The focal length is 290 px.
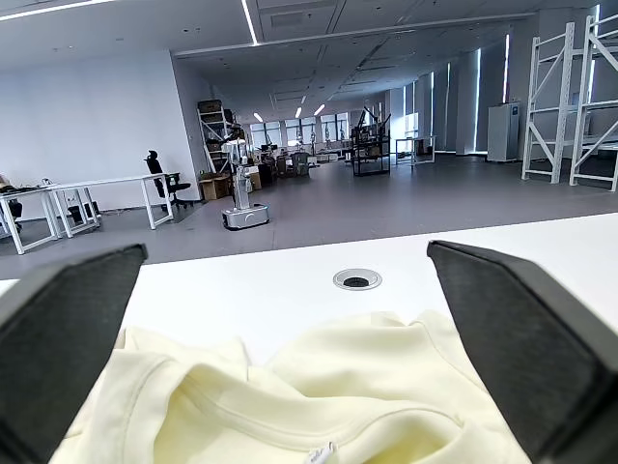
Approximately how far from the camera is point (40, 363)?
52 mm

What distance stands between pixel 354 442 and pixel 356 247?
0.336 m

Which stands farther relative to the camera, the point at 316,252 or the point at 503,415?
the point at 316,252

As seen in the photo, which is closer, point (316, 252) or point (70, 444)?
point (70, 444)

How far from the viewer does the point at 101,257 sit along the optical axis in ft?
0.243

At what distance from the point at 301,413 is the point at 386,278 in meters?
0.218

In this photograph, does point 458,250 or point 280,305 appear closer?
point 458,250

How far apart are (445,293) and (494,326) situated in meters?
0.023

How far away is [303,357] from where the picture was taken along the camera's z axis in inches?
9.69

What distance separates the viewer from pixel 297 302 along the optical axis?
340mm

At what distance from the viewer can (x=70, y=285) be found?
0.200ft

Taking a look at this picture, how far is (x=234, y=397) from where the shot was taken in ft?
0.688

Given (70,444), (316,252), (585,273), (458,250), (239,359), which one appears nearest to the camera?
(458,250)

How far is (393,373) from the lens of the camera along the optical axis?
21.8 centimetres

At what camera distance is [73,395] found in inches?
2.38

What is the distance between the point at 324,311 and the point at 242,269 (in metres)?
0.177

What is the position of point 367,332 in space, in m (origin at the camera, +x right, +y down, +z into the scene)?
(0.056, 0.080, 0.261)

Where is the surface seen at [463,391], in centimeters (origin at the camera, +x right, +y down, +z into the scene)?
(10.5, 9.9, 19.5)

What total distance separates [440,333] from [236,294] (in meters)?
0.238

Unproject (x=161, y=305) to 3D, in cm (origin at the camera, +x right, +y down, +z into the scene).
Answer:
(-17.7, 7.8, 36.3)

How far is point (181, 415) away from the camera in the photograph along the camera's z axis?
0.201 meters

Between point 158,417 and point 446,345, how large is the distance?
8.72 inches

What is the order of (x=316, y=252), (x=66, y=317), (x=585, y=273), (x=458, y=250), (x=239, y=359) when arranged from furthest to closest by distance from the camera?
(x=316, y=252) > (x=585, y=273) > (x=239, y=359) > (x=458, y=250) > (x=66, y=317)
